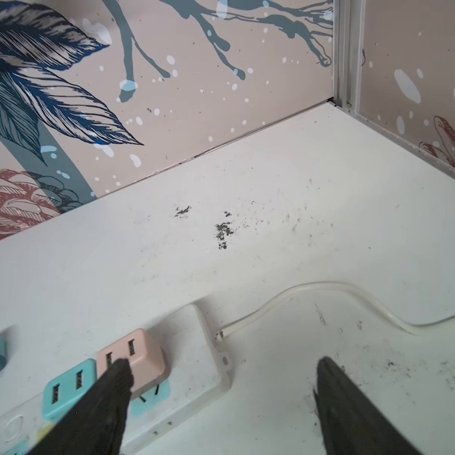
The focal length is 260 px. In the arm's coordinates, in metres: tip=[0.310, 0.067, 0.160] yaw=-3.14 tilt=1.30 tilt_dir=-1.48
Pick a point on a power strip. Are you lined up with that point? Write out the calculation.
Power strip: pixel (195, 355)
Spot straight below the gripper: (280, 442)
Error right in the picture: about -0.060 m
Error up in the picture: about 0.056 m
Picture right, in the arm's axes = (cos(yaw), sin(yaw)) = (cos(-3.14), sin(-3.14)) = (-1.000, -0.002)
Picture up, in the arm's axes = (-sin(yaw), cos(yaw)) = (0.002, -1.000)
Move = error right * picture right + error up * picture up = -0.060 * (-1.000, -0.002) + 0.056 * (0.002, -1.000) = (0.060, -0.056) m
Goal = tip + move = (0.310, 0.067) + (0.060, -0.056) = (0.370, 0.011) m
Distance to move = sqrt(0.060^2 + (-0.056)^2) = 0.082 m
Lined up (within 0.02 m)? 0.082 >= 0.02, so no
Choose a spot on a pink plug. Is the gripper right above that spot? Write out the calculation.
Pink plug: pixel (136, 355)
Spot straight below the gripper: (280, 442)
Error right in the picture: about -0.087 m
Error up in the picture: about 0.042 m
Picture right, in the arm's axes = (cos(yaw), sin(yaw)) = (cos(-3.14), sin(-3.14)) = (-1.000, -0.002)
Picture up, in the arm's axes = (-sin(yaw), cos(yaw)) = (0.002, -1.000)
Move = error right * picture right + error up * picture up = -0.087 * (-1.000, -0.002) + 0.042 * (0.002, -1.000) = (0.087, -0.042) m
Goal = tip + move = (0.310, 0.067) + (0.087, -0.042) = (0.397, 0.025) m
Distance to move = sqrt(0.087^2 + (-0.042)^2) = 0.097 m
Lined up (within 0.02 m)? 0.097 >= 0.02, so no
